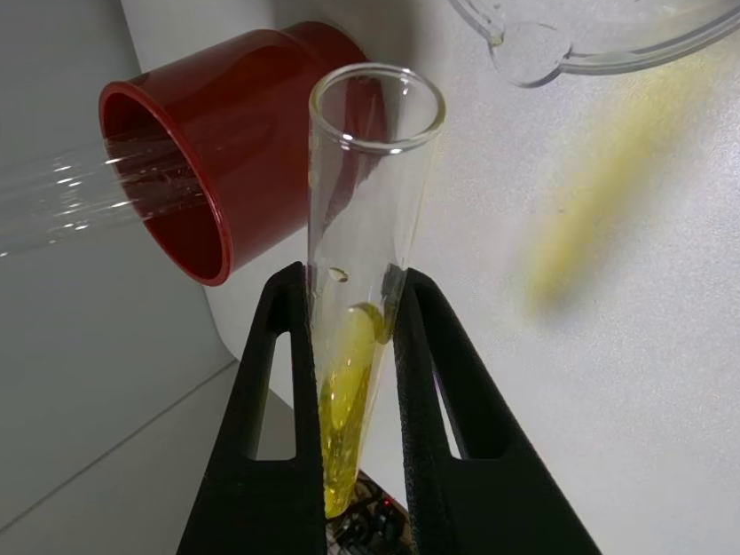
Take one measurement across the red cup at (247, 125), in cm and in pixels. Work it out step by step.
Real size ≈ 7.3 cm
Endpoints: (212, 47), (295, 229)
Size in the image = √((295 − 212)² + (229 − 47)²) = 200 px
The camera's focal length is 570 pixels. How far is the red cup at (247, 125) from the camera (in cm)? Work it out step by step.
Distance = focal length × real size ÷ size in the image = 570 × 7.3 ÷ 200 = 20.8 cm
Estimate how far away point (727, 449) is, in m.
0.20
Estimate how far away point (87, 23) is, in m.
0.36
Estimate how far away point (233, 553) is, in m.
0.07
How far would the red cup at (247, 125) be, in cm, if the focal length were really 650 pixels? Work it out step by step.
Distance = focal length × real size ÷ size in the image = 650 × 7.3 ÷ 200 = 23.7 cm
